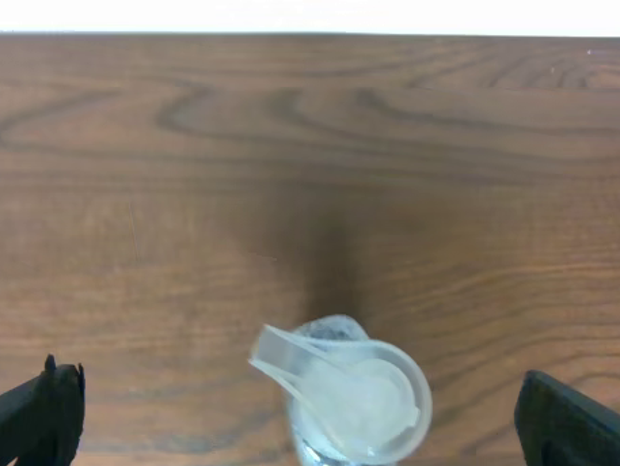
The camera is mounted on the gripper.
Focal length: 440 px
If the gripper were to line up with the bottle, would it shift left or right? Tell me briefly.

I'm going with right.

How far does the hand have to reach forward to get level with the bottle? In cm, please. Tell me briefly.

3.0 cm ahead.

